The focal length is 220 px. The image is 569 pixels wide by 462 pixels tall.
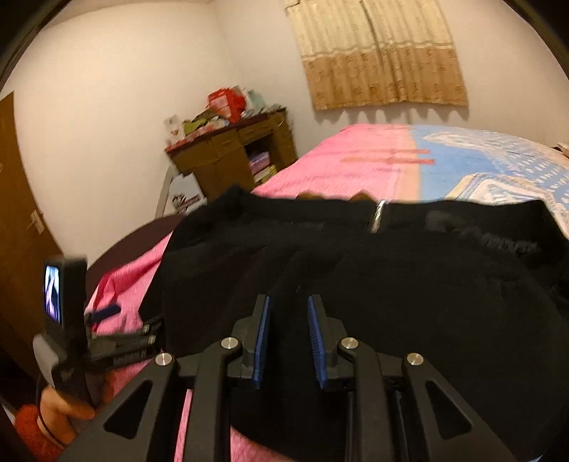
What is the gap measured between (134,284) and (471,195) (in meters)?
0.62

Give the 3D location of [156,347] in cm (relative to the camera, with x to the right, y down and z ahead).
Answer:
(-11.6, 9.1, 15.5)

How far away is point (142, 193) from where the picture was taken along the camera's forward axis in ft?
4.68

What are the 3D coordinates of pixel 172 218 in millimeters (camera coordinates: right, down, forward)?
(-312, -70, 541)

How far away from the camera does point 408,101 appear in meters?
1.40

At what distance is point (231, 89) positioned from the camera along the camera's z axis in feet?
5.65

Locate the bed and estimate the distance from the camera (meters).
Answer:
(356, 156), 0.585 meters

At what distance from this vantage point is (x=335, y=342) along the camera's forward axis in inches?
3.15

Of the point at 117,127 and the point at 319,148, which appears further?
the point at 117,127

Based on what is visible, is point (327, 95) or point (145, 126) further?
point (327, 95)

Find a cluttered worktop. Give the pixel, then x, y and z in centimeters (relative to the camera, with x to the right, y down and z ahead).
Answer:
[231, 142], at (-41.3, -75.5, 147.9)

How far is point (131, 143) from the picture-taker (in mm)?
1256

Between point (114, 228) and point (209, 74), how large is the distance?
1.77 m

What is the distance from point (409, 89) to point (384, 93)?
24.0cm

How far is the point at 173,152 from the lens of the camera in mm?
1539

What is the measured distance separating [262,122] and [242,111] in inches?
15.01

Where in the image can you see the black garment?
(391,284)

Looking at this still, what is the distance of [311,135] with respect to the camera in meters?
2.08

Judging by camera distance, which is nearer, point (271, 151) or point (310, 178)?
point (310, 178)

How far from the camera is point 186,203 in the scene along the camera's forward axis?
5.482 ft
